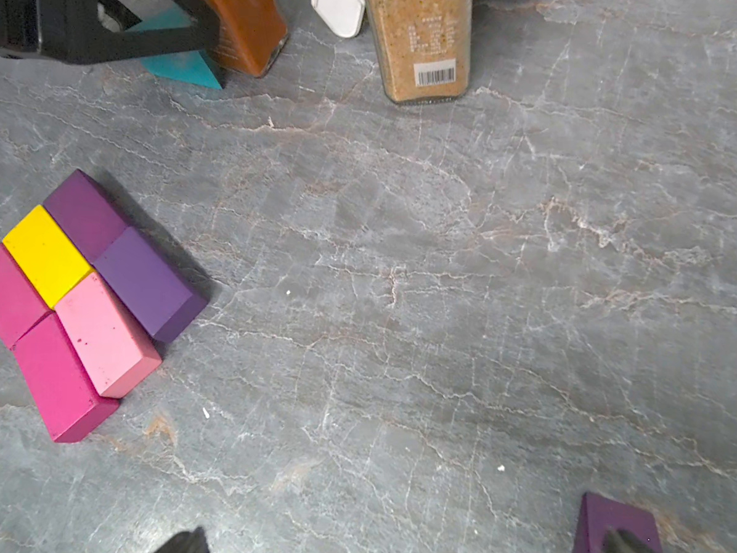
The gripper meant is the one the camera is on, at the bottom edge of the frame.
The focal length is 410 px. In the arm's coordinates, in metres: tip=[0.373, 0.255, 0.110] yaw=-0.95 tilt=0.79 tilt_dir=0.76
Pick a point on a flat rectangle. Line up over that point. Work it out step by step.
Flat rectangle: at (79, 294)
Spot straight below the gripper: (434, 507)
Gap right in the picture: about -0.193 m
Gap up in the picture: about 0.098 m
Picture right, in the arm's axes = (cos(yaw), sin(yaw)) = (cos(-0.95), sin(-0.95)) = (0.582, -0.813)
Picture up, in the arm's axes = (-sin(yaw), cos(yaw)) = (0.813, 0.582)
Move = gap right * picture right + gap up * picture up = -0.193 * (0.582, -0.813) + 0.098 * (0.813, 0.582) = (-0.033, 0.214) m
Goal = tip + move = (0.373, 0.255) + (-0.033, 0.214) = (0.340, 0.469) m
Distance to move = sqrt((-0.033)^2 + 0.214^2) = 0.217 m
Lined up already (within 0.02 m)? 0.217 >= 0.02, so no
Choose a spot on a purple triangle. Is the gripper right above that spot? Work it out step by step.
Purple triangle: at (593, 524)
Spot straight below the gripper: (434, 507)
Gap right in the picture: about 0.065 m
Gap up in the picture: about -0.004 m
Picture right, in the arm's axes = (cos(yaw), sin(yaw)) = (cos(-0.95), sin(-0.95)) = (0.582, -0.813)
Picture up, in the arm's axes = (-sin(yaw), cos(yaw)) = (0.813, 0.582)
Move = gap right * picture right + gap up * picture up = 0.065 * (0.582, -0.813) + (-0.004) * (0.813, 0.582) = (0.035, -0.055) m
Goal = tip + move = (0.373, 0.255) + (0.035, -0.055) = (0.408, 0.200) m
Distance to move = sqrt(0.035^2 + (-0.055)^2) = 0.065 m
Lined up (within 0.02 m)? 0.065 >= 0.02, so no
